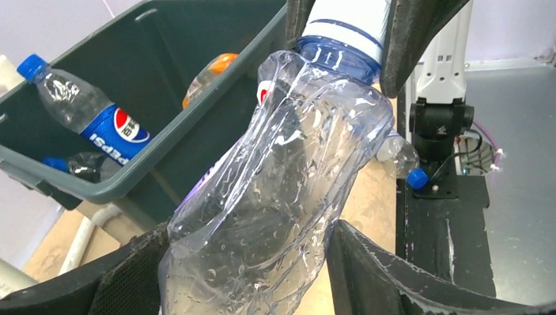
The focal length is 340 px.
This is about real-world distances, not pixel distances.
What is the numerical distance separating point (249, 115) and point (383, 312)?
30.3cm

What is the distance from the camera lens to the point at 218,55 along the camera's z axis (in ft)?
1.682

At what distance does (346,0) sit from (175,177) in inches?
8.75

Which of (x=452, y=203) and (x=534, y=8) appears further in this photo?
(x=534, y=8)

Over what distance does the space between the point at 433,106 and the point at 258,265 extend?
0.476m

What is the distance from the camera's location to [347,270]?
0.110m

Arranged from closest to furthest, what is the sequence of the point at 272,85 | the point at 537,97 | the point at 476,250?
the point at 272,85 → the point at 476,250 → the point at 537,97

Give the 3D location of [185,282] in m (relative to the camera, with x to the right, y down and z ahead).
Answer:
(-0.033, 0.045, 0.120)

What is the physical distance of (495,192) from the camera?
54.7 cm

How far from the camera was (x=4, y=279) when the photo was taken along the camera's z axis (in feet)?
0.965

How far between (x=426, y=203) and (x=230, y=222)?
0.517m

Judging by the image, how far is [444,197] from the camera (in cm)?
55.3

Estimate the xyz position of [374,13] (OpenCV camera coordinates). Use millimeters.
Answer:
(33, -50, 120)

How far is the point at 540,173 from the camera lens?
553mm

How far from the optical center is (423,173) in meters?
0.560

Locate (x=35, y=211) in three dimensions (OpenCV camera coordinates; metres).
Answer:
(-0.527, 0.118, 0.721)

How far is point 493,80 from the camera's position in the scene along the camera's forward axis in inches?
28.54

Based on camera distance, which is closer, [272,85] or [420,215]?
[272,85]

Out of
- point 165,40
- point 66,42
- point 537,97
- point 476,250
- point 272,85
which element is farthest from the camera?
point 66,42

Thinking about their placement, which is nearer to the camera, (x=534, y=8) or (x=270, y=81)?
(x=270, y=81)

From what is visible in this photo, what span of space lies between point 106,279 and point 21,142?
418 millimetres

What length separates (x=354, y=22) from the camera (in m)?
0.118

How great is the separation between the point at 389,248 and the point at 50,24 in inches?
33.13
